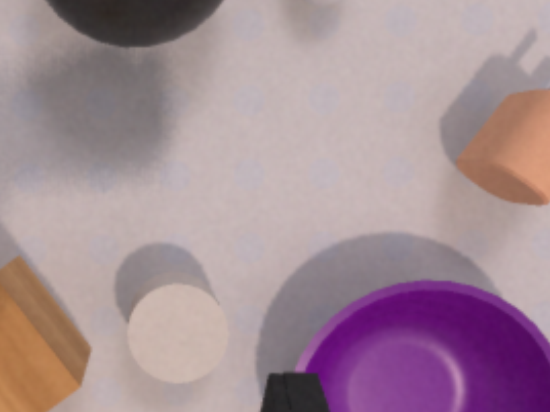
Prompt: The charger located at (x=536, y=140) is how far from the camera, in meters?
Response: roughly 0.225 m

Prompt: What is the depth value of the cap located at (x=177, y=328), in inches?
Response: roughly 8.6 in

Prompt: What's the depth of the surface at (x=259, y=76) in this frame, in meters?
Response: roughly 0.244 m

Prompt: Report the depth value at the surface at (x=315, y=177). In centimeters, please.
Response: roughly 25.0 cm

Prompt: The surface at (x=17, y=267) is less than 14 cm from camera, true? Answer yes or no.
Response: no

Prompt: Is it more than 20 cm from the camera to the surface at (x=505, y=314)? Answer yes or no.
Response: yes

